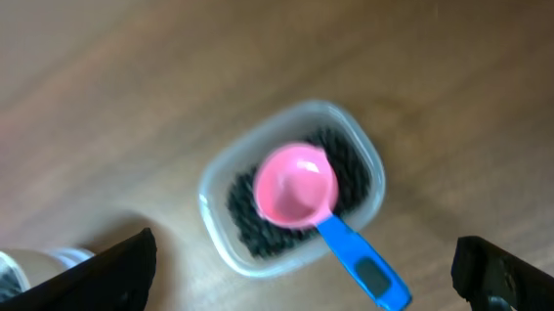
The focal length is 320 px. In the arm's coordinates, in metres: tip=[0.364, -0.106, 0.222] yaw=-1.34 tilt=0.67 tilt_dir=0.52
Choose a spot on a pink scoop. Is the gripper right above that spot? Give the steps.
Pink scoop: at (296, 188)
Going straight down, the gripper lands at: (357, 220)
Gap right in the picture: about -0.056 m
Gap up in the picture: about 0.027 m
Picture right, in the arm's axes = (cos(yaw), sin(yaw)) = (cos(-1.34), sin(-1.34)) = (0.229, -0.973)
Picture up, in the arm's axes = (-sin(yaw), cos(yaw)) = (0.973, 0.229)
Move = gap right * picture right + gap up * picture up = -0.056 * (0.229, -0.973) + 0.027 * (0.973, 0.229) = (0.013, 0.061) m
New position = tip + move = (0.364, -0.106) + (0.013, 0.061) = (0.377, -0.045) m
Length of the move = sqrt(0.013^2 + 0.061^2) = 0.062 m
Lined up (within 0.02 m)? 0.062 >= 0.02, so no
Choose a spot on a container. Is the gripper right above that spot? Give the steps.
Container: at (314, 114)
Going straight down, the gripper lands at: (357, 220)
Gap right in the picture: about -0.037 m
Gap up in the picture: about 0.091 m
Picture right, in the arm's axes = (cos(yaw), sin(yaw)) = (cos(-1.34), sin(-1.34)) = (0.229, -0.973)
Picture up, in the arm's axes = (-sin(yaw), cos(yaw)) = (0.973, 0.229)
Move = gap right * picture right + gap up * picture up = -0.037 * (0.229, -0.973) + 0.091 * (0.973, 0.229) = (0.080, 0.057) m
New position = tip + move = (0.364, -0.106) + (0.080, 0.057) = (0.444, -0.049) m
Length of the move = sqrt(0.080^2 + 0.057^2) = 0.098 m
Lined up (within 0.02 m)? 0.098 >= 0.02, so no
